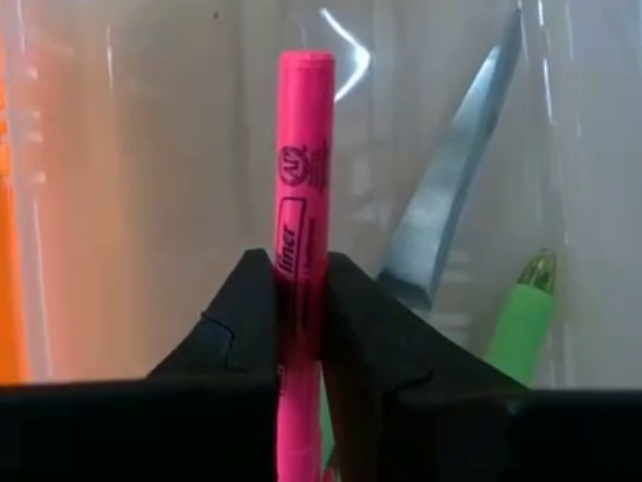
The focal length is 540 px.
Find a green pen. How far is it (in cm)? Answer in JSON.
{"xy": [523, 324], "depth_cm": 12.3}
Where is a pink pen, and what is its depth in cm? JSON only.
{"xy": [307, 66], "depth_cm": 8.3}
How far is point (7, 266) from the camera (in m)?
0.141
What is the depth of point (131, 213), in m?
0.141
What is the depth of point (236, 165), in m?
0.140
